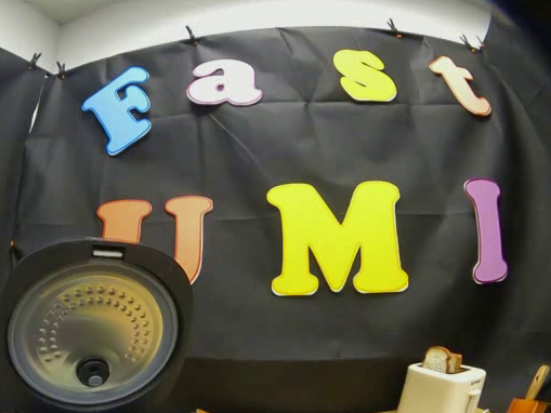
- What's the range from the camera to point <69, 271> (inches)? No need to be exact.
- That's 10 in.
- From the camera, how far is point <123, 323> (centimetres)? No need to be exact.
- It's about 31 cm away.
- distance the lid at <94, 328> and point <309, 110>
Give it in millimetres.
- It comes to 791 mm.
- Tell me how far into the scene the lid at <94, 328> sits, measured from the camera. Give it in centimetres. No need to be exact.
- That's 29 cm.
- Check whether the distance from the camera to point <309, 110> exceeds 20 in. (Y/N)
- Y
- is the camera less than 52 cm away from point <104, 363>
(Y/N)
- Y
